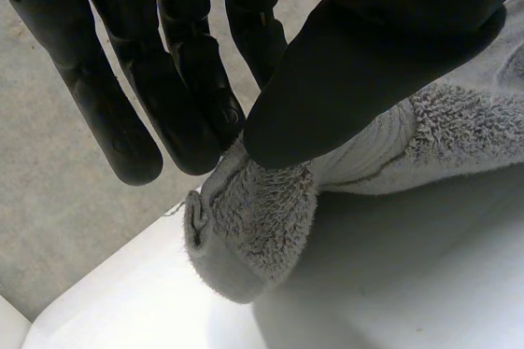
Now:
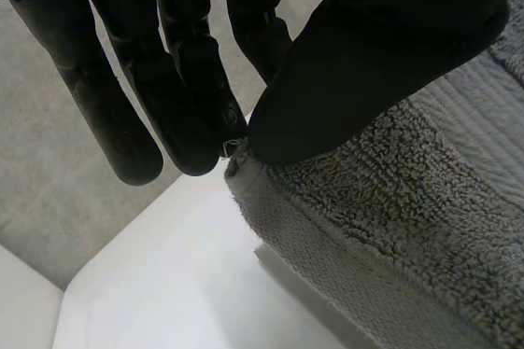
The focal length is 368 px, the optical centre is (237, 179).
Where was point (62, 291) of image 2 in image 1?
[30, 322]
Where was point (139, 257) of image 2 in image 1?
[97, 297]
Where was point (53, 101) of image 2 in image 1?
[42, 156]
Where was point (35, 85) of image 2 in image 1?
[29, 142]
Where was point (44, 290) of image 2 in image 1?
[13, 321]
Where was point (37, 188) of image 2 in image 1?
[20, 229]
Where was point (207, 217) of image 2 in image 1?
[154, 269]
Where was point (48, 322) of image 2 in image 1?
out of view
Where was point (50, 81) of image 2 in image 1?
[42, 140]
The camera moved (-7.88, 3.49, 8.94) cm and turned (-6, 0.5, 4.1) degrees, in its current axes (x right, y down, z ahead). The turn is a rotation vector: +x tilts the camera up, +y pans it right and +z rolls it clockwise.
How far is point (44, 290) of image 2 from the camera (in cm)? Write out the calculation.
Match in image 1: (13, 321)
Lens distortion: small
Without the rotation = (13, 321) rotated by (6, -0.5, -4.1) degrees = (26, 294)
Disparity in x = 26 - 44 = -18 px
Pixels from centre = 26 - 237 = -211 px
Depth = (focal length * move right - pixels from centre * move ahead) / disparity = (368 * (-7.88) - (-211) * 8.94) / (-18) = (-2899.84 - (-1886.34)) / (-18) = -1013.5 / (-18) = 56.3 cm
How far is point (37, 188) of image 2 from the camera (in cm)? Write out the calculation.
Match in image 1: (20, 229)
Lens distortion: small
Without the rotation = (20, 229) rotated by (6, -0.5, -4.1) degrees = (21, 206)
Disparity in y = 206 - 188 = 18 px
Pixels from centre = 206 - 179 = 27 px
Depth = (focal length * move down - pixels from centre * move ahead) / disparity = (368 * 3.49 - 27 * 8.94) / 18 = (1284.32 - 241.38) / 18 = 1042.94 / 18 = 57.9 cm
